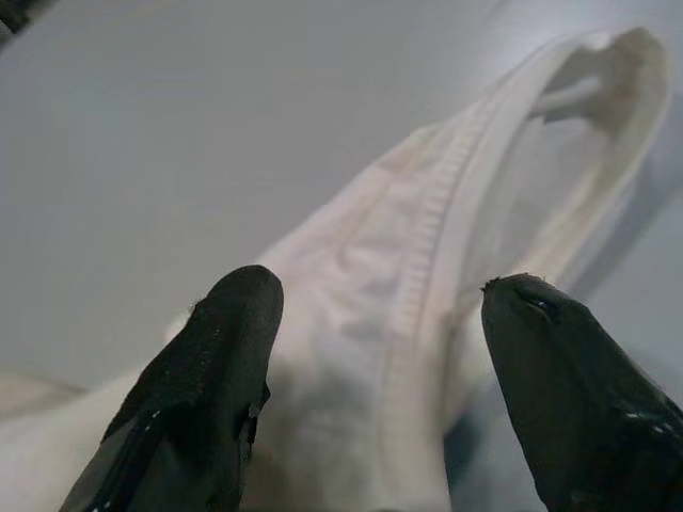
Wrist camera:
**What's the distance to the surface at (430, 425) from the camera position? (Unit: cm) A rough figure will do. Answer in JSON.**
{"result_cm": 10}

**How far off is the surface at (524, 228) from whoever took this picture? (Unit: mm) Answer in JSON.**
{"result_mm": 137}

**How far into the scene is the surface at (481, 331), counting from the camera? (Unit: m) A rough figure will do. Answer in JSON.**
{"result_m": 0.12}

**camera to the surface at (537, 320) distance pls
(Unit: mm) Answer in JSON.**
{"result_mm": 76}

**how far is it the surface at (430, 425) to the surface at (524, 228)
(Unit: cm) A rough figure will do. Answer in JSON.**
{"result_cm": 7}

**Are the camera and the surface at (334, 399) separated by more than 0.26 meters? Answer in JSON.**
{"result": false}

